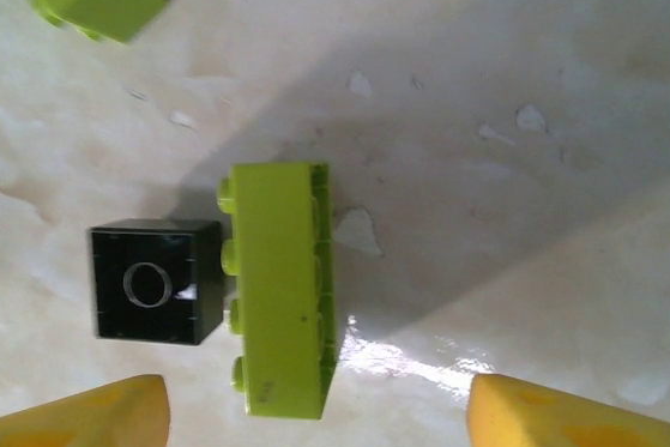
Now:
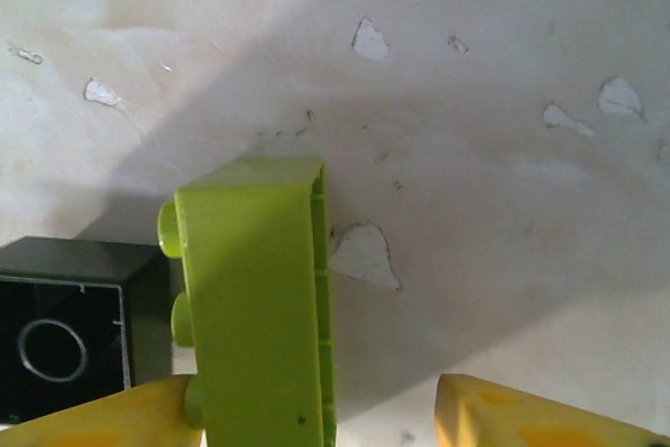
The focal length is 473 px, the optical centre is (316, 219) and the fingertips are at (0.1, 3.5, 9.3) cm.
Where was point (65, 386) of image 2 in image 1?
[153, 310]
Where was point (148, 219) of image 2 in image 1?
[209, 206]
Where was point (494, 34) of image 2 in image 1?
[442, 77]
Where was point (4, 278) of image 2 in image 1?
[120, 233]
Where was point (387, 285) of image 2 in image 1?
[374, 253]
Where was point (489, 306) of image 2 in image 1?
[448, 269]
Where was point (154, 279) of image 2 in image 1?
[212, 240]
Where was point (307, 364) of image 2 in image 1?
[308, 279]
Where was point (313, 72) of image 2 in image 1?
[321, 103]
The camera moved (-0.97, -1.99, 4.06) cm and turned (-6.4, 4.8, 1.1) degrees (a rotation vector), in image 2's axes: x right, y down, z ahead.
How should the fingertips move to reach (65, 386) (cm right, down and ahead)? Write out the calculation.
Same point in image 1: (153, 310)
Lens distortion: small
Without the rotation = (153, 310) rotated by (6.4, -4.8, -1.1) degrees = (112, 262)
Shift in y = 262 - 386 = -124 px
Pixels from centre = 262 - 219 = 43 px
Depth = (focal length · move down - pixels from centre · move ahead) / shift = (473 · (-1.99) - 43 · 4.06) / (-124) = (-941.27 - 174.58) / (-124) = -1115.85 / (-124) = 9.0 cm
Right of the camera = (x - centre x) · depth / focal length = (65 - 316) · 9.0 / 473 = -4.8 cm
Down from the camera = (y - centre y) · depth / focal length = (386 - 219) · 9.0 / 473 = 3.2 cm
From the fingertips = (right, down, depth) - fingertips = (-4.8, 3.2, 9.0) - (0.1, 3.5, 9.3) = (-4.9, -0.3, -0.3) cm
Is that point where the fingertips would close? maybe
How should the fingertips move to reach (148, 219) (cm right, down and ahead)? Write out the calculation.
Same point in image 1: (209, 206)
Lens distortion: small
Without the rotation = (209, 206) rotated by (6.4, -4.8, -1.1) degrees = (164, 154)
Shift in y = 154 - 219 = -65 px
Pixels from centre = 154 - 219 = -65 px
Depth = (focal length · move down - pixels from centre · move ahead) / shift = (473 · (-1.99) - (-65) · 4.06) / (-65) = (-941.27 - (-263.9)) / (-65) = -677.37 / (-65) = 10.4 cm
Right of the camera = (x - centre x) · depth / focal length = (148 - 316) · 10.4 / 473 = -3.7 cm
Down from the camera = (y - centre y) · depth / focal length = (219 - 219) · 10.4 / 473 = 0.0 cm
From the fingertips = (right, down, depth) - fingertips = (-3.7, 0.0, 10.4) - (0.1, 3.5, 9.3) = (-3.8, -3.5, 1.1) cm
Is that point where the fingertips would close? no
